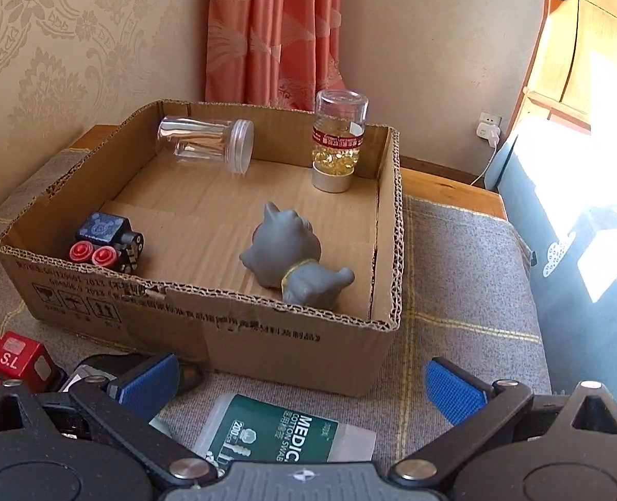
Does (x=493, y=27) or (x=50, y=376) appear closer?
(x=50, y=376)

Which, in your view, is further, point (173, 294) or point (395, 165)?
point (395, 165)

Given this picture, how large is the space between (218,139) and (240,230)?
0.353 ft

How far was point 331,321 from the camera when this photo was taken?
0.174 metres

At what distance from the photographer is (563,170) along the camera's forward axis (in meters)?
0.809

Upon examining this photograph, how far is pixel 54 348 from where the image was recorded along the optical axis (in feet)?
0.731

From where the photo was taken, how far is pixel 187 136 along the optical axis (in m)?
0.349

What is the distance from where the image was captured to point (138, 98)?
605mm

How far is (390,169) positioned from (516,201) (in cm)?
90.9

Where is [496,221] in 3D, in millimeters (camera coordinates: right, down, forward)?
(206, -34, 387)

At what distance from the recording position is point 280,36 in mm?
780

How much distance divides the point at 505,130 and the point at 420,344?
4.359 feet

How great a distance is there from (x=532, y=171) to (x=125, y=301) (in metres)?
1.103

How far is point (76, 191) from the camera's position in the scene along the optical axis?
26.6 cm

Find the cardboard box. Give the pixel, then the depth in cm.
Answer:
(214, 328), 19.3 cm

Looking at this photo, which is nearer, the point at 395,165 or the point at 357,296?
the point at 357,296

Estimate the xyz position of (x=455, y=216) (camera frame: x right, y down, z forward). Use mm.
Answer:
(154, -37, 383)

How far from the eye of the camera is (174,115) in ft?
1.219
